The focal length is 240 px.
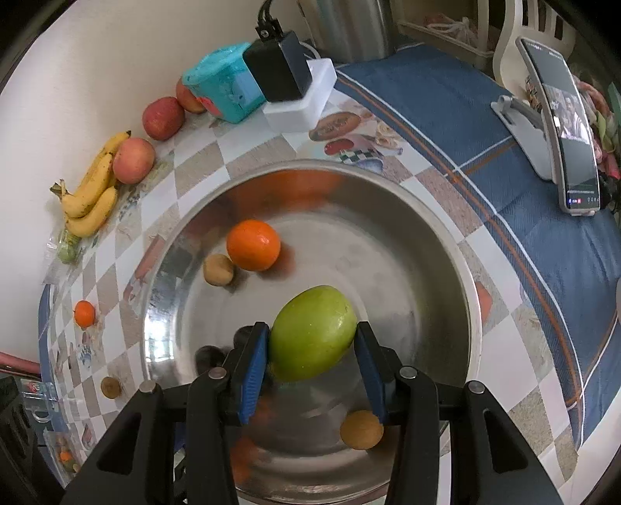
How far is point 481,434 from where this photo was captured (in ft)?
0.14

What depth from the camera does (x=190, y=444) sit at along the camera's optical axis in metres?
0.04

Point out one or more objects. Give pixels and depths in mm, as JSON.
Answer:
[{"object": "green mango", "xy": [313, 332], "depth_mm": 105}]

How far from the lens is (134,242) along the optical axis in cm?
23.9

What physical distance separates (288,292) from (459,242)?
0.410 ft

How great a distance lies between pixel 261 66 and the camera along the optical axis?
0.15 meters

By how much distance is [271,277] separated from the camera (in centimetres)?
17.3

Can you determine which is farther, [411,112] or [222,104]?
[222,104]

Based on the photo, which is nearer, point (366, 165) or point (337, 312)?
point (337, 312)

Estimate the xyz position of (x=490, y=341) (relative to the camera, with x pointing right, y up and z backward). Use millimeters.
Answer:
(116, -48, -115)

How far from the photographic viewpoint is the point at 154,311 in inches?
6.46

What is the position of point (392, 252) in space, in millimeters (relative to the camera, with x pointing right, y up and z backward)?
(53, 10, -146)

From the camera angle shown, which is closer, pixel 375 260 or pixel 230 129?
pixel 375 260

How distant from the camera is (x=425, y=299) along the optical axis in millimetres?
130

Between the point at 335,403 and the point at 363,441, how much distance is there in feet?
0.11

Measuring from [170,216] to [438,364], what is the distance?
0.28 metres

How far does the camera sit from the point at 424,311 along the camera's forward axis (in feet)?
0.43

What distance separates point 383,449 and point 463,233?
15.1 cm
